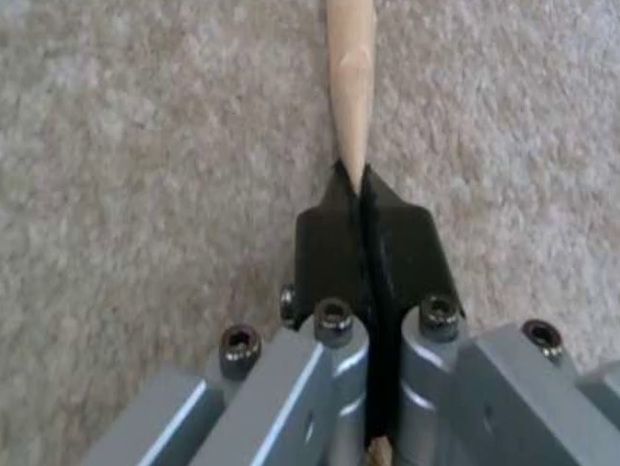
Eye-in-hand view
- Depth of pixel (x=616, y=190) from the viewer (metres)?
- Roughly 0.167m from the viewpoint.
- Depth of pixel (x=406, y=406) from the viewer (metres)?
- Roughly 0.090m from the viewpoint.
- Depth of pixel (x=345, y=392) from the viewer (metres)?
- Roughly 0.086m from the viewpoint.
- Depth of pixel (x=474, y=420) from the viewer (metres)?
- Roughly 0.079m from the viewpoint.
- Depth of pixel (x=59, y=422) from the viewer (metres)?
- Roughly 0.085m from the viewpoint.
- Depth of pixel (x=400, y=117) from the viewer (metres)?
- Roughly 0.141m from the viewpoint.
